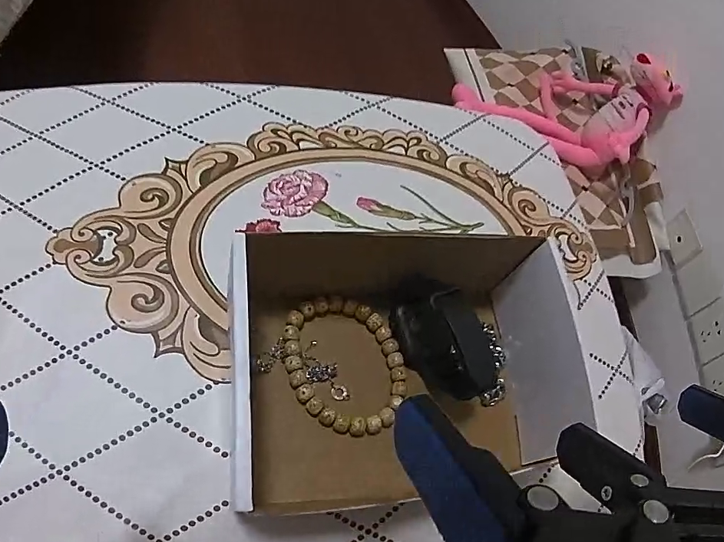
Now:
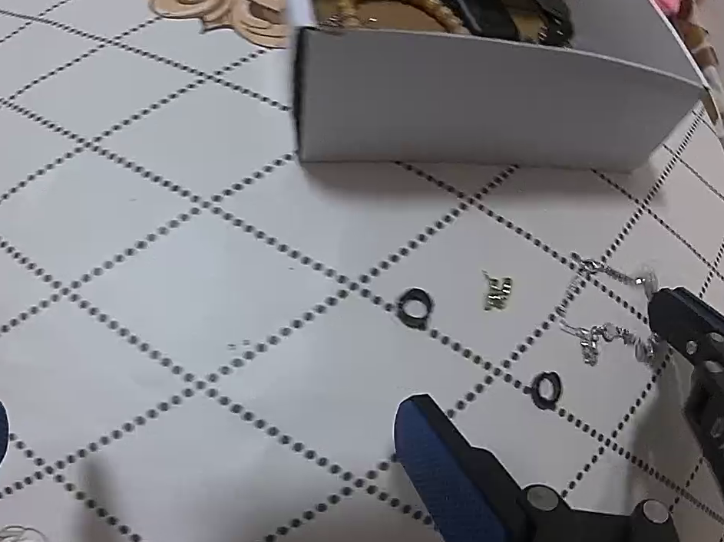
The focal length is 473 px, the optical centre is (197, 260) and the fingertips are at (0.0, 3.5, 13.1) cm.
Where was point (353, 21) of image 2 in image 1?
[294, 358]
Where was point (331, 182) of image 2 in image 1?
[262, 528]
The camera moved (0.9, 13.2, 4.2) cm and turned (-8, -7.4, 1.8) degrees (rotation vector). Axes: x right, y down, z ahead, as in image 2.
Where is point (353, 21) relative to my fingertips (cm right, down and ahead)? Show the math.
Match in image 1: (294, 358)
Lens distortion: too large to triangulate
Depth ≈ 20.1 cm
Right of the camera ≈ 7.6 cm
Down from the camera ≈ -11.7 cm
From the fingertips = (right, down, depth) - fingertips = (7.6, -11.7, 20.1) - (0.0, 3.5, 13.1) = (7.6, -15.2, 7.0) cm
Between the fingers? no
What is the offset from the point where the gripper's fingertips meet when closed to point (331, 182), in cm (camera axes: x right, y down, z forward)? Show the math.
Match in image 1: (262, 528)
Lens distortion: too large to triangulate
Depth ≈ 17.8 cm
Right of the camera ≈ 5.2 cm
Down from the camera ≈ -3.0 cm
From the fingertips = (right, down, depth) - fingertips = (5.2, -3.0, 17.8) - (0.0, 3.5, 13.1) = (5.2, -6.5, 4.7) cm
Between the fingers? no
